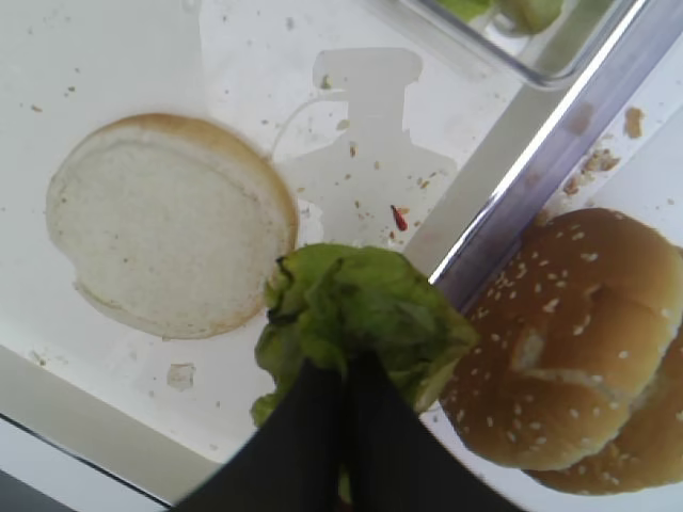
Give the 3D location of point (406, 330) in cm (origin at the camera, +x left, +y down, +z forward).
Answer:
(-1.3, 1.9, 10.8)

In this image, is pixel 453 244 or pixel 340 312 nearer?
pixel 340 312

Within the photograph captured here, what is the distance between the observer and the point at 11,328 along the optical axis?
0.762 feet

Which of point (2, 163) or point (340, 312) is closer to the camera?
point (340, 312)

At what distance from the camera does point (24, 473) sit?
25.9cm

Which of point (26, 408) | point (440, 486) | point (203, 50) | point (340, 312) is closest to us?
point (440, 486)

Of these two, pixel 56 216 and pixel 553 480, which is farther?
pixel 56 216

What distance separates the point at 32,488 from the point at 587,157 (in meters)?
0.299

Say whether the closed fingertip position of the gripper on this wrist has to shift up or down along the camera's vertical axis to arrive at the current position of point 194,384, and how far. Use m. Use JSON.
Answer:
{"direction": "down", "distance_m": 0.032}

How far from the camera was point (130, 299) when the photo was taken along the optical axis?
0.218 metres

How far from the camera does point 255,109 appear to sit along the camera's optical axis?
19.7cm

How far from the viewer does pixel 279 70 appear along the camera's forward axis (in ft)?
0.631

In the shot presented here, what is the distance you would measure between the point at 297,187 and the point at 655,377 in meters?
0.134

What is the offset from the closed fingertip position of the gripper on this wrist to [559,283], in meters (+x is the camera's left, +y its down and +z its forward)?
(-0.061, -0.021, 0.029)

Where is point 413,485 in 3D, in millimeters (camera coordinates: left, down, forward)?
(-9, 31, 67)

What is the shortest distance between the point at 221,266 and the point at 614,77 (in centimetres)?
16.1

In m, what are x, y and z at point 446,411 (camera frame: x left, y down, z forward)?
(-0.034, 0.058, 0.176)

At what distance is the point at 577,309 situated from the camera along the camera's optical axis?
5.45 inches

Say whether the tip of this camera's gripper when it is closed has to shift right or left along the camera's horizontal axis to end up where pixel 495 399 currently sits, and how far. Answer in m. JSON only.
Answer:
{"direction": "right", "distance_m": 0.043}

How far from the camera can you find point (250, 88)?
0.195m

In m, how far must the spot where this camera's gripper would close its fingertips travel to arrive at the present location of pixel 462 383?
0.061

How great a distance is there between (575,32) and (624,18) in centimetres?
1.5

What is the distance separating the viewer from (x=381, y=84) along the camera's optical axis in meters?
0.192

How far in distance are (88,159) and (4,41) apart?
0.184 ft

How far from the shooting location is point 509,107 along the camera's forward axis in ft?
0.629

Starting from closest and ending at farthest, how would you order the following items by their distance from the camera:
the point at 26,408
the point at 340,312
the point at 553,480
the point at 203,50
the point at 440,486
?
the point at 440,486 → the point at 340,312 → the point at 553,480 → the point at 203,50 → the point at 26,408

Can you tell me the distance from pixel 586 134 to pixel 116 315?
7.95 inches
